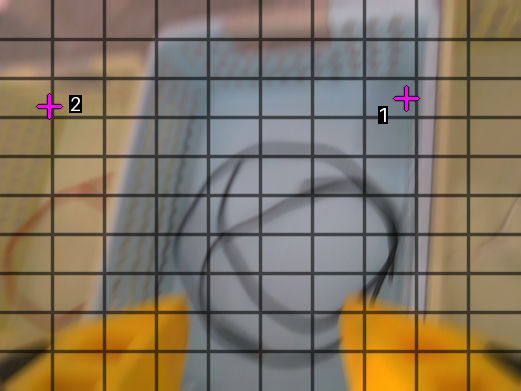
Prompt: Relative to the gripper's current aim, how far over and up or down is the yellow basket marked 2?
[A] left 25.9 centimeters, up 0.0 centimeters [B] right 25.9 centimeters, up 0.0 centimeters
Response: [A] left 25.9 centimeters, up 0.0 centimeters

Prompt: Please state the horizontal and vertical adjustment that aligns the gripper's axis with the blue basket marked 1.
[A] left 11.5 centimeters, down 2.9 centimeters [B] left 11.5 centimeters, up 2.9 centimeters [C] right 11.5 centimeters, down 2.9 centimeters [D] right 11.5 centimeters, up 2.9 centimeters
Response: [D] right 11.5 centimeters, up 2.9 centimeters

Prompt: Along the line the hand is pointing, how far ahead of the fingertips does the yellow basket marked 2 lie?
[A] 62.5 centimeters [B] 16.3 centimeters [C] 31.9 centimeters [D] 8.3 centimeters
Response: [C] 31.9 centimeters

